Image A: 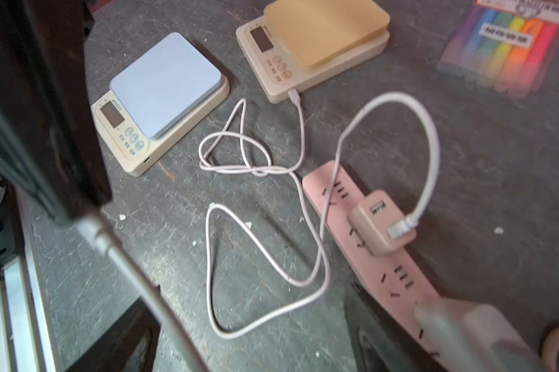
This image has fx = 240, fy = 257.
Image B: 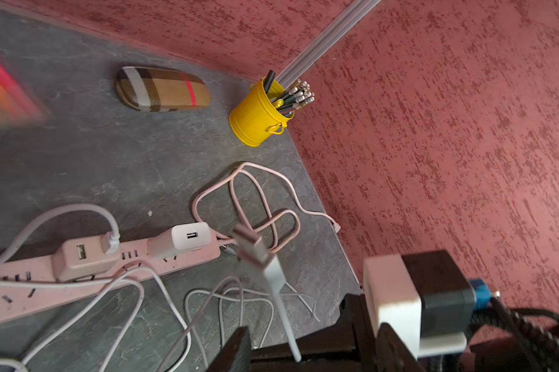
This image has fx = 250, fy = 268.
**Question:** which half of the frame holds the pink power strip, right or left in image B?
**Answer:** left

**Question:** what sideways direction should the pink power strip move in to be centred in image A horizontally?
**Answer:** left

